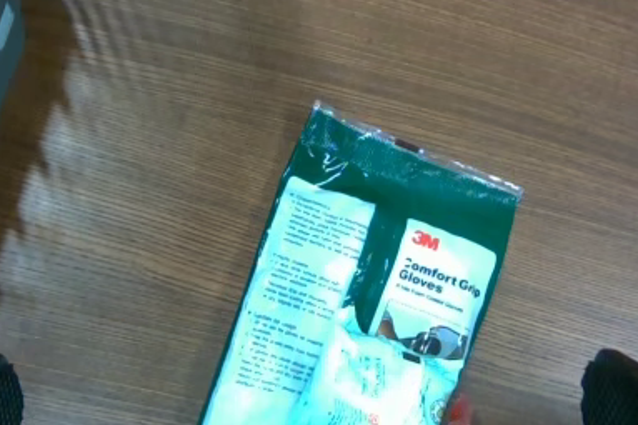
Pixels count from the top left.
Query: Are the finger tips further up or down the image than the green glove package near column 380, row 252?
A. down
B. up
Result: A
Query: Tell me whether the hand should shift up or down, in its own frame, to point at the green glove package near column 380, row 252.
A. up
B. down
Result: B
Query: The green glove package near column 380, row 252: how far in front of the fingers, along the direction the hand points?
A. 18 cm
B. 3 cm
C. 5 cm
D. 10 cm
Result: A
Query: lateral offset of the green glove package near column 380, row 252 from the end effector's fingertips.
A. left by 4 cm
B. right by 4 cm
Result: B
